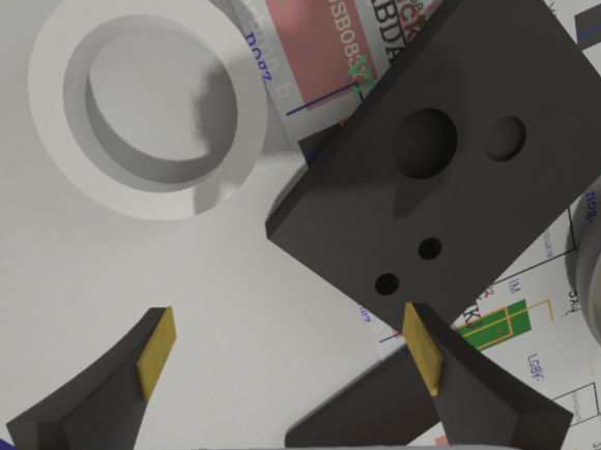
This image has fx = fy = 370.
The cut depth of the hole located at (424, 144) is 0.5 inches.
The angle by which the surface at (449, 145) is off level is 90°.
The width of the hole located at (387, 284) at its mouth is 0.6 inches.
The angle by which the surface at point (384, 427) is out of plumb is 90°.
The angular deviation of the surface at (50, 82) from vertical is 90°.
